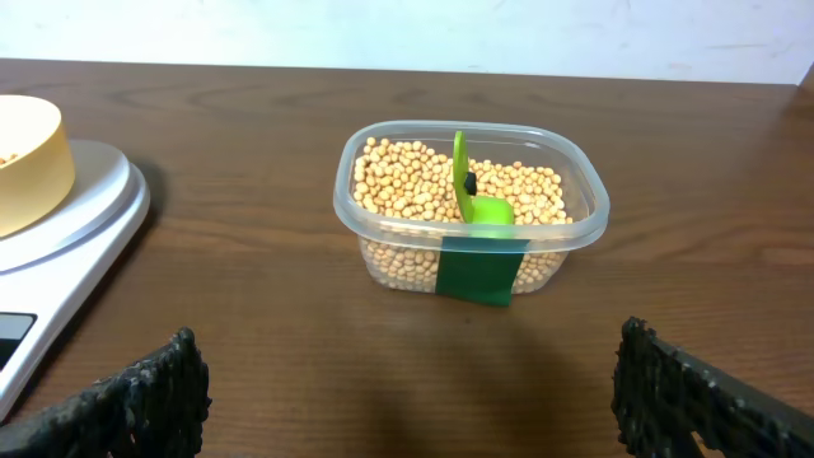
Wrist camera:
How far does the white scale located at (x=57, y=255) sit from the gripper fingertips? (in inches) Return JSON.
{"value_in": 10.6}
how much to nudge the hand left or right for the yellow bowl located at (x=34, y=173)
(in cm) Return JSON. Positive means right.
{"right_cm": -21.3}
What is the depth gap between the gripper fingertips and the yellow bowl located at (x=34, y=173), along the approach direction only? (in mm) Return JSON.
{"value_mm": 153}
